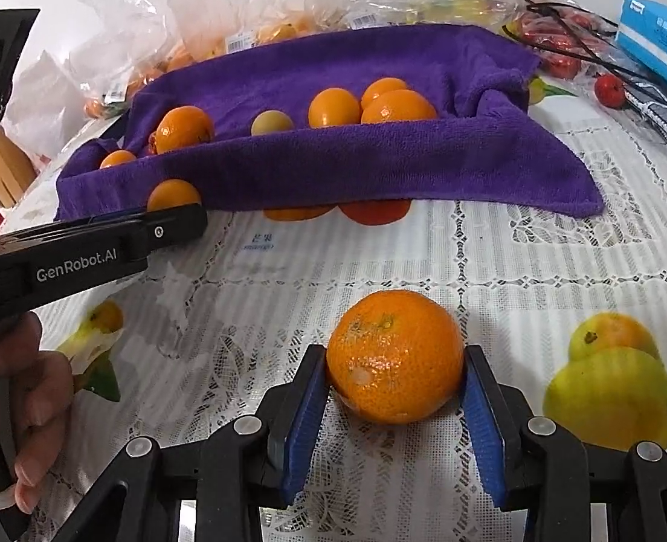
Question: Camera distance of pixel x=270, y=422?
Answer: 8.2 cm

Question: whats closer to the camera pixel x=423, y=206 or pixel x=205, y=123
Answer: Pixel x=423, y=206

Question: What's the distance to pixel x=591, y=402 from the camera position?
Answer: 9.7 cm

Question: Looking at this photo, what's the depth of pixel x=276, y=27?
Answer: 36.6 cm

Question: Pixel x=295, y=477 is less than 3.5 cm from camera, true? True or false?
Answer: False

Question: Between pixel x=295, y=477 and pixel x=276, y=27, how far is it?
Answer: 44.4 cm

